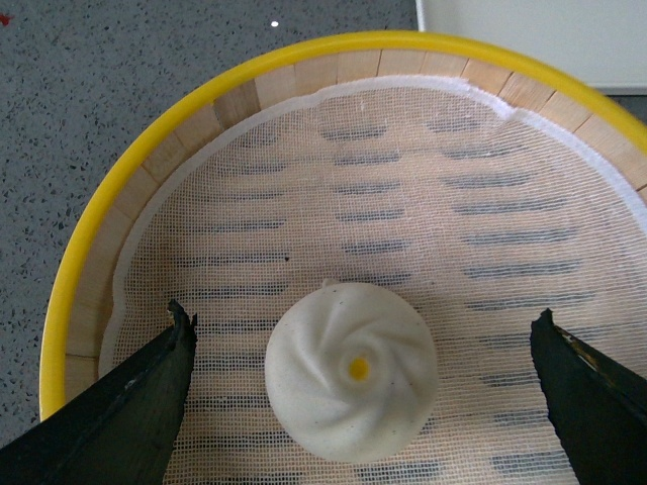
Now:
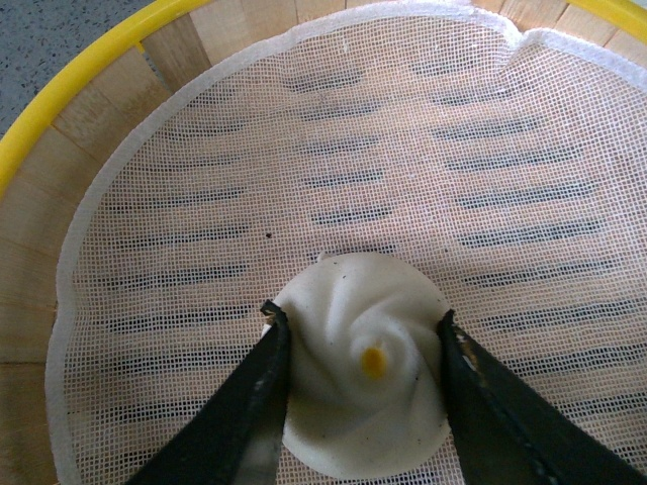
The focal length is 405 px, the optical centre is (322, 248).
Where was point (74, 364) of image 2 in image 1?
[120, 353]
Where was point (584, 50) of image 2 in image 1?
[558, 132]
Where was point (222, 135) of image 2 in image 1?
[254, 171]
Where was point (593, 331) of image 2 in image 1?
hidden
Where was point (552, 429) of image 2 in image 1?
on the gripper
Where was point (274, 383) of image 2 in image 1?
on the gripper
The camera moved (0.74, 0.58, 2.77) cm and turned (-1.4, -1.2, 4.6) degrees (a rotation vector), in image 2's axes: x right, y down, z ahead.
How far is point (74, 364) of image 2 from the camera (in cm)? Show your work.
Match in image 1: (120, 353)
Lens distortion: small
Without the rotation = (120, 353) rotated by (1.4, 1.2, -4.6) degrees = (140, 357)
Shift in x = 140 - 74 = 66 px
Pixels from centre = 140 - 322 = -182 px
Depth = (focal length * move right - pixels from centre * move ahead) / shift = (405 * 0.74 - (-182) * 2.77) / 66 = (299.7 - (-504.14)) / 66 = 803.84 / 66 = 12.2 cm
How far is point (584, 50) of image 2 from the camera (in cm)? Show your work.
Match in image 1: (558, 132)
Lens distortion: small
Without the rotation = (558, 132) rotated by (1.4, 1.2, -4.6) degrees = (561, 100)
Shift in y = 100 - 50 = 50 px
Pixels from centre = 100 - 248 = -148 px
Depth = (focal length * move down - pixels from centre * move ahead) / shift = (405 * 0.58 - (-148) * 2.77) / 50 = (234.9 - (-409.96)) / 50 = 644.86 / 50 = 12.9 cm
